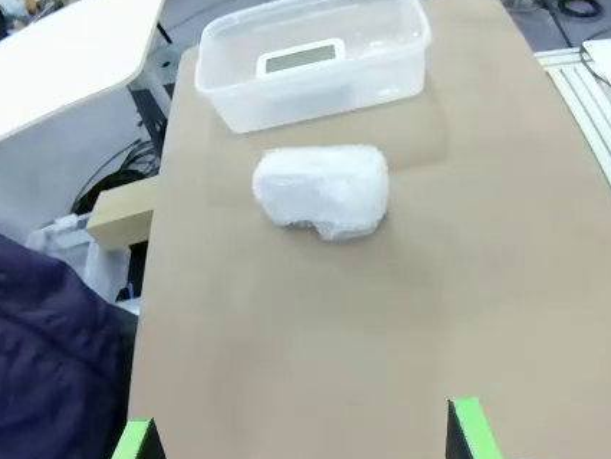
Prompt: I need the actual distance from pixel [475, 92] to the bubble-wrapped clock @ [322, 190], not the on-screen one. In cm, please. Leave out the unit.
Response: 30.7

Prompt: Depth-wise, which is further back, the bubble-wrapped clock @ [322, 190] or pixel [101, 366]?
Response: pixel [101, 366]

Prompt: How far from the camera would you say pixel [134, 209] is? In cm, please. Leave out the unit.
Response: 172.1

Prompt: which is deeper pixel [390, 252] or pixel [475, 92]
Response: pixel [475, 92]

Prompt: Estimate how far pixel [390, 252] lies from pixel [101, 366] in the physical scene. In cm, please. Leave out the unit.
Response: 42.0

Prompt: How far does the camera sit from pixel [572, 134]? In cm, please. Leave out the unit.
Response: 62.4

